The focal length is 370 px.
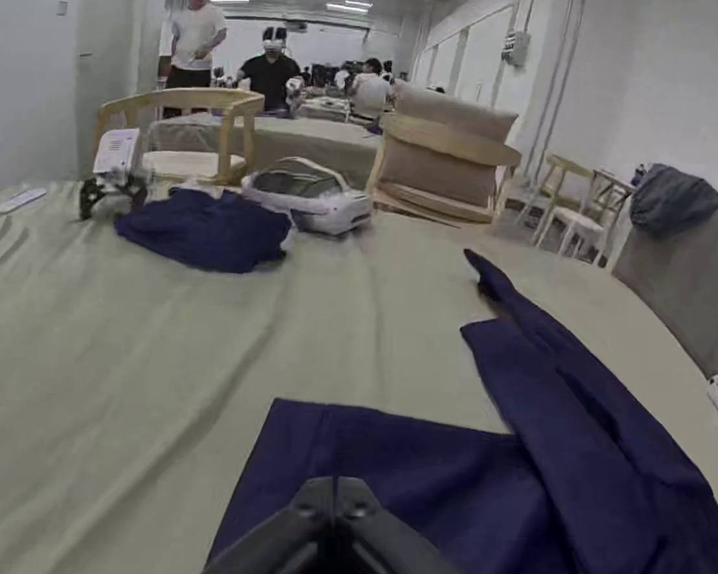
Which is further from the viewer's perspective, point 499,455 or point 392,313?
point 392,313

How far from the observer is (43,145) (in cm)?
166.1

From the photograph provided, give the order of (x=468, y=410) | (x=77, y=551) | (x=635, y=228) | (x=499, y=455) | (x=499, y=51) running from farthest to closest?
(x=499, y=51) → (x=635, y=228) → (x=468, y=410) → (x=499, y=455) → (x=77, y=551)

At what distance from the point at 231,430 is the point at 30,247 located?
583 millimetres

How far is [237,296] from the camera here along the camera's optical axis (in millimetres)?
480

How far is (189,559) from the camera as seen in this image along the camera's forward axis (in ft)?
0.623

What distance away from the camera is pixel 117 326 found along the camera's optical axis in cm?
38.1

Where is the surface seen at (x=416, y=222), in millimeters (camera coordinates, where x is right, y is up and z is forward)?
(148, 166, 932)

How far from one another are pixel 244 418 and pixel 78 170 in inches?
111.56

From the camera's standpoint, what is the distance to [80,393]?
285mm

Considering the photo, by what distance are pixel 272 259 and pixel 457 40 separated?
22.147 ft

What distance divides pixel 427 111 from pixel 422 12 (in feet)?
23.883

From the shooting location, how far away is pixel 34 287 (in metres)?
0.410

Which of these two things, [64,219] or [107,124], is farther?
[107,124]

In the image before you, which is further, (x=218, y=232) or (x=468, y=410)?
(x=218, y=232)

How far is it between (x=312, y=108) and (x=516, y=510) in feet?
16.645

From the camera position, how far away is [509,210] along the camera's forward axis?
3461 mm

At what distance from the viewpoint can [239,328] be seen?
42.2 centimetres

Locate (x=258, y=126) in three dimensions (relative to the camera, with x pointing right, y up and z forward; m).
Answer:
(-0.537, 0.898, 1.872)

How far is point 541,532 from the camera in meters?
0.247

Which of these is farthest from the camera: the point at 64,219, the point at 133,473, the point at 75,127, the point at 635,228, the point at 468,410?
the point at 75,127

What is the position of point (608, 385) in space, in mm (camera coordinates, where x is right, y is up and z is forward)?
(355, -128, 433)

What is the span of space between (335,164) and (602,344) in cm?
158.6
